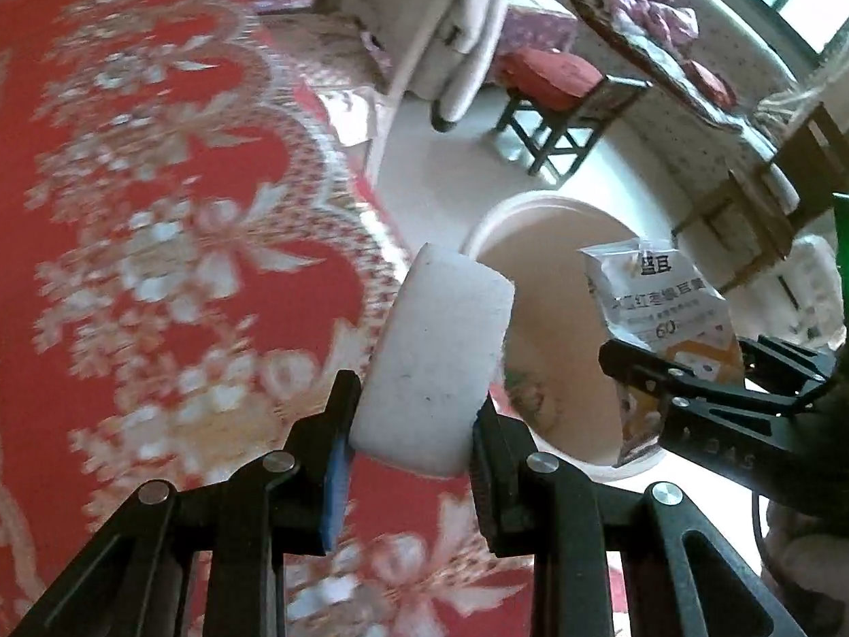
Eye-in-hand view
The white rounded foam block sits 100 mm from the camera.
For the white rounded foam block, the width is 30 mm.
